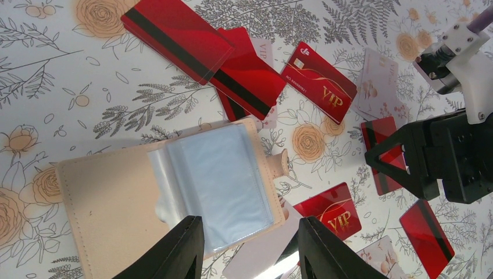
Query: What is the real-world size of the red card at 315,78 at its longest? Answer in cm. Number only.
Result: 9
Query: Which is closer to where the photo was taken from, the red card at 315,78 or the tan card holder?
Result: tan card holder
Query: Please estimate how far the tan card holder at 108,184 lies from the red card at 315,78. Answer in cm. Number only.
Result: 22
